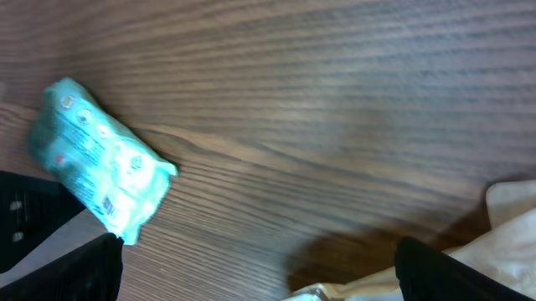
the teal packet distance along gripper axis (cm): 10.9
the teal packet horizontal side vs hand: left
